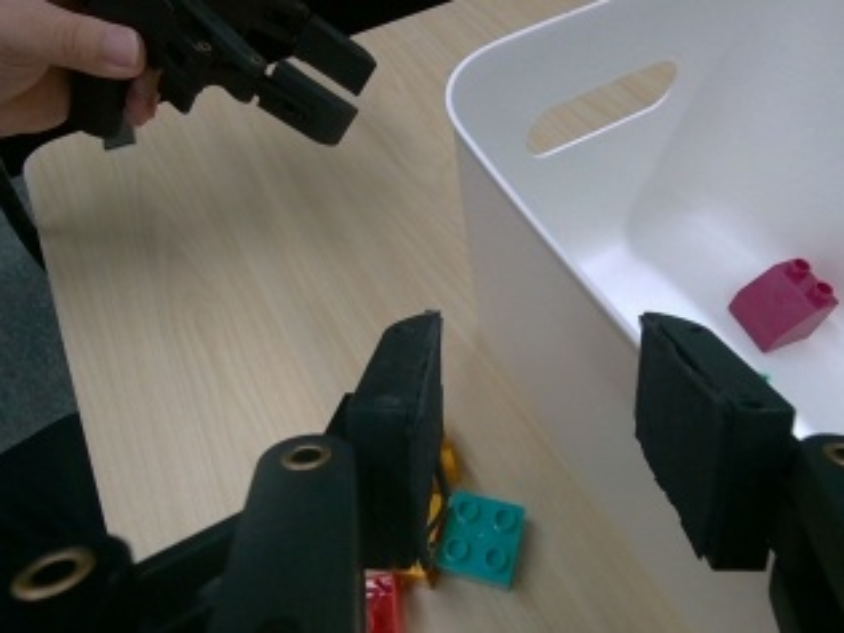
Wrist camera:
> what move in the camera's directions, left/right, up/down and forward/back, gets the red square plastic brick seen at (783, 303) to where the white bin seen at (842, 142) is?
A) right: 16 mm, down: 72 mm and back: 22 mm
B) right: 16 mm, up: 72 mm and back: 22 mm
B) right: 16 mm, up: 72 mm and back: 22 mm
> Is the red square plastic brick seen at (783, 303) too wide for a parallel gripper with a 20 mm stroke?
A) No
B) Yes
B) Yes
